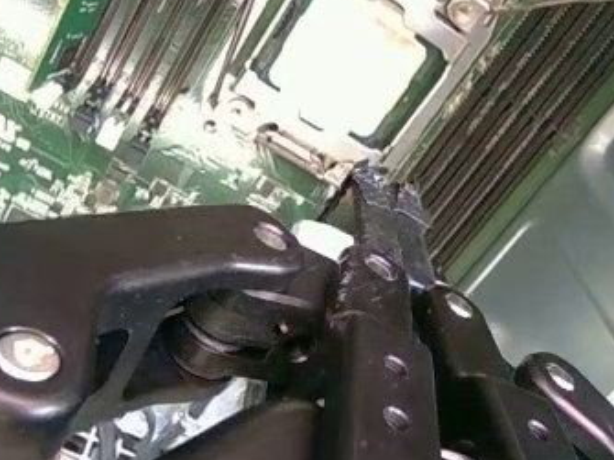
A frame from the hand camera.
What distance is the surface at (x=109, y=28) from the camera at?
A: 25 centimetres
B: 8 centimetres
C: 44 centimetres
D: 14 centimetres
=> A
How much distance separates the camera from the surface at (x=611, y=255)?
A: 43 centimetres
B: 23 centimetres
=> B
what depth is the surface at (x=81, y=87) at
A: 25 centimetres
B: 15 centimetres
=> A
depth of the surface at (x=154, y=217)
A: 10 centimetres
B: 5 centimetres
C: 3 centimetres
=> A
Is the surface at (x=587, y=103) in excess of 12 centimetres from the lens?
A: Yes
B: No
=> A
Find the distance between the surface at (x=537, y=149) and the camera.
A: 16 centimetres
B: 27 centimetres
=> B
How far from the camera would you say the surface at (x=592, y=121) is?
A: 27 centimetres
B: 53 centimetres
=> A
